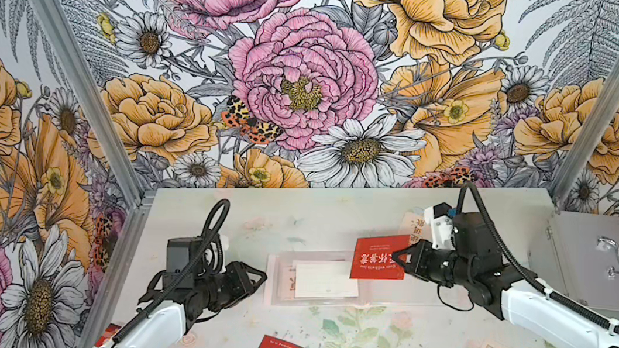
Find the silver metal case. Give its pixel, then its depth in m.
(606, 261), 0.914 m
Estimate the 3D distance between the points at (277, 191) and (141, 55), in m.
0.480
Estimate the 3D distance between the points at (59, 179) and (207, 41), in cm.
42.7
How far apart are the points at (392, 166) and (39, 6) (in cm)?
85.3
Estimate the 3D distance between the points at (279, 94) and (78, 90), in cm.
44.6
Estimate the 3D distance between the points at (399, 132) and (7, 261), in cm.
87.1
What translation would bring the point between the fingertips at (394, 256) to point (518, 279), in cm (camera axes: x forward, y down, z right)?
-24.3, 2.1, 14.6
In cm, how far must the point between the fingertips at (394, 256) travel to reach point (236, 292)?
31.4
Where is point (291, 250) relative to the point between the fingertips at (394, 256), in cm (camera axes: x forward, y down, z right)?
22.8, -0.4, -22.5
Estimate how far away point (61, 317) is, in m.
0.938
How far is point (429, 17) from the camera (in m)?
0.917
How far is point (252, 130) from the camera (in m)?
1.122
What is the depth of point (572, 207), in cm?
122.9
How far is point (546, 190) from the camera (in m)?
1.270
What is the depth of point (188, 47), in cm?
95.8
